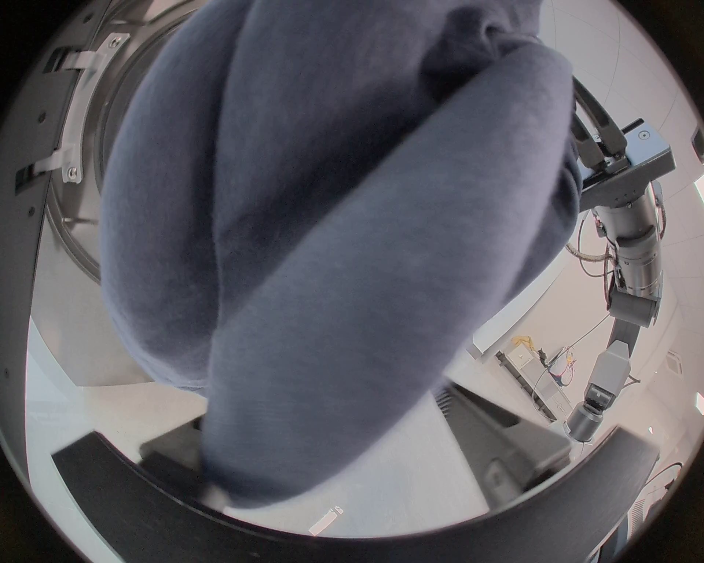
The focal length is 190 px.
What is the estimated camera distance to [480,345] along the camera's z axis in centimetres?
146.9

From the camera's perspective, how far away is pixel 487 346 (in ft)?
4.691
